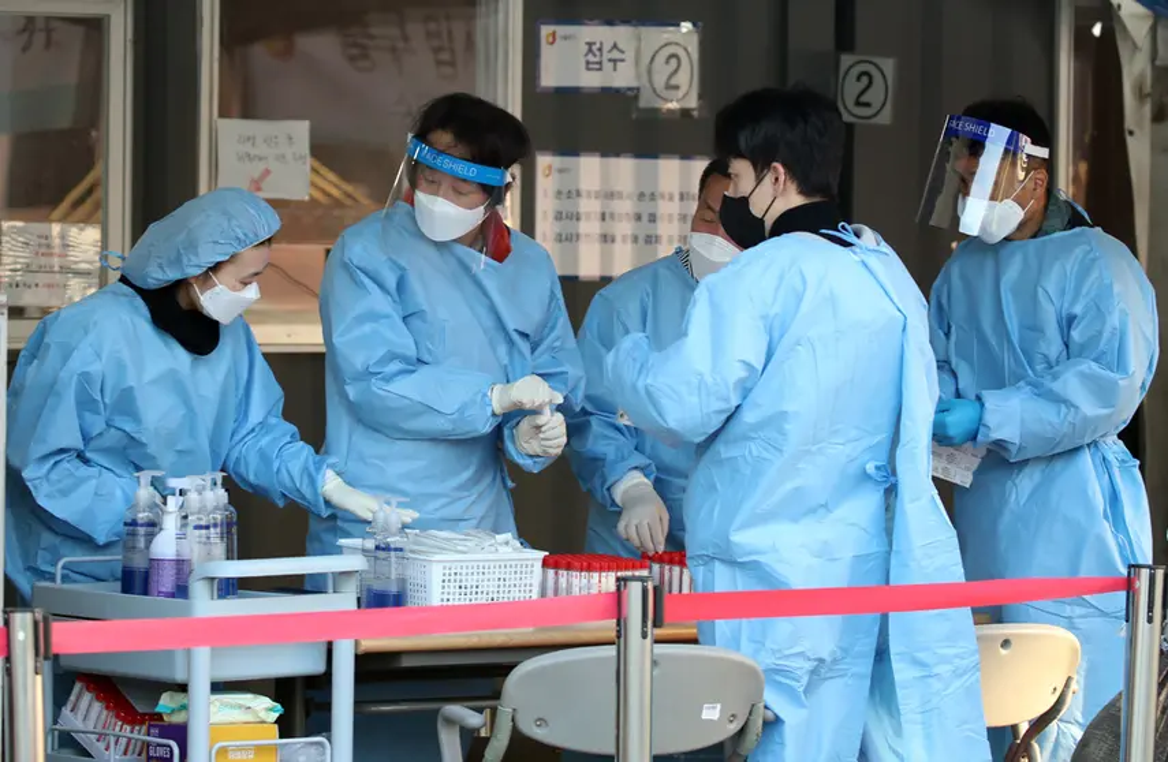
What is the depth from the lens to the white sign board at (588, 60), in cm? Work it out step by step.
Edges: (539, 56), (637, 56)
Real size across the view ≈ 33.1 cm
Size in the image = 637 − 539 = 98 px
Focal length ≈ 3240 px
Depth = focal length × real size ÷ size in the image = 3240 × 33.1 ÷ 98 = 1094.3 cm
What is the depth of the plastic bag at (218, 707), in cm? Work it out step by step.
Edges: (155, 707), (283, 709)
Real size across the view ≈ 23.7 cm
Size in the image = √((283 − 155)² + (709 − 707)²) = 128 px
Depth = focal length × real size ÷ size in the image = 3240 × 23.7 ÷ 128 = 599.9 cm
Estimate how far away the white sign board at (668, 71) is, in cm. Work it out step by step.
Edges: (668, 25), (668, 109)
Real size across the view ≈ 28.4 cm
Size in the image = 109 − 25 = 84 px
Depth = focal length × real size ÷ size in the image = 3240 × 28.4 ÷ 84 = 1095.4 cm
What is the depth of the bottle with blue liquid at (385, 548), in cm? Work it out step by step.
Edges: (383, 502), (383, 608)
Real size across the view ≈ 20.7 cm
Size in the image = 608 − 502 = 106 px
Depth = focal length × real size ÷ size in the image = 3240 × 20.7 ÷ 106 = 632.7 cm
